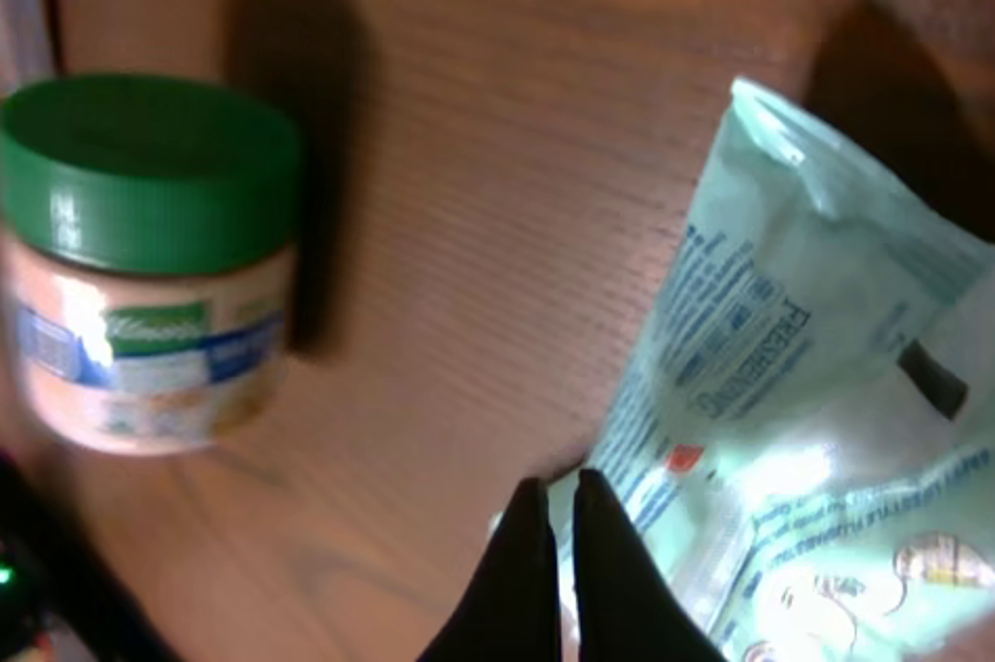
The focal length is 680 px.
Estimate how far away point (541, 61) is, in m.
0.137
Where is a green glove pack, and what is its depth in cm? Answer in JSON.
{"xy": [895, 451], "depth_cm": 10.9}
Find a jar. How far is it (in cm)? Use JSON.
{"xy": [145, 160], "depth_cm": 14.6}
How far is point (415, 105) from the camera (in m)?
0.160
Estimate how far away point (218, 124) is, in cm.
16.8
